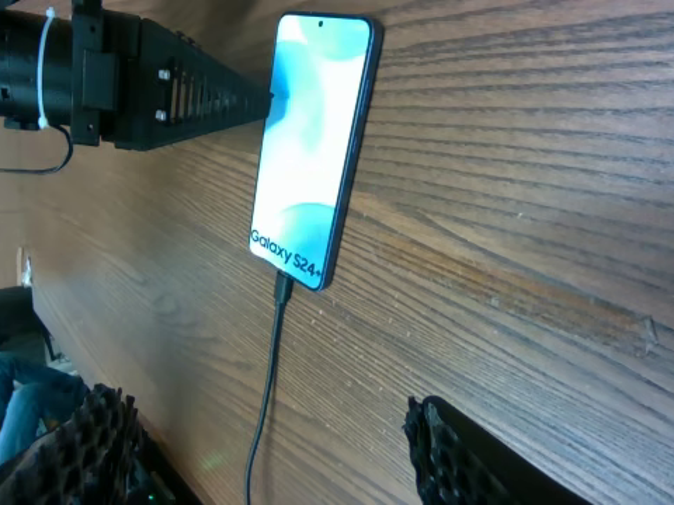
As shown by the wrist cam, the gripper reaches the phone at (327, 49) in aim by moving up.
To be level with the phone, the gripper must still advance 20 centimeters.
